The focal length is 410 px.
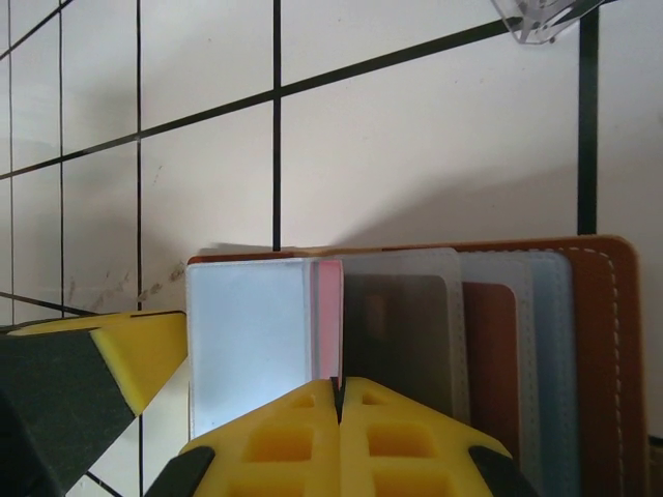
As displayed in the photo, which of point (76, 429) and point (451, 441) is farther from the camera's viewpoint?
point (76, 429)

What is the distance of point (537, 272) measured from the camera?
9.3cm

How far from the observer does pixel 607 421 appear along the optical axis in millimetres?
89

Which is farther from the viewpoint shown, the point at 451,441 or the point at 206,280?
the point at 206,280

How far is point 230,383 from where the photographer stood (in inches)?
6.15

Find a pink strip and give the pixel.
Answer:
(328, 311)

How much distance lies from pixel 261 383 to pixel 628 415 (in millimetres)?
109

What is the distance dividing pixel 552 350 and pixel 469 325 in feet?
0.064

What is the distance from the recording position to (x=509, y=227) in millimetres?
105

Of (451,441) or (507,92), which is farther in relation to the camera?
(507,92)

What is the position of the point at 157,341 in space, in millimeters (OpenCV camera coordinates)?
(-69, 35, 161)

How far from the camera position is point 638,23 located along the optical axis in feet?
0.290

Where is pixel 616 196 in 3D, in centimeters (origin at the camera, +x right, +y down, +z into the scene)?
(6.4, -1.3, 9.1)

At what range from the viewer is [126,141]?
220 mm

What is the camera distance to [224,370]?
6.23 inches

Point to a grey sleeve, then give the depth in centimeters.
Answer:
[399, 331], 11.7 centimeters

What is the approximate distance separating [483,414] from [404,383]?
2.3 centimetres

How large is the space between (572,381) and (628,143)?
54 millimetres

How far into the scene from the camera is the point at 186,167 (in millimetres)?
188
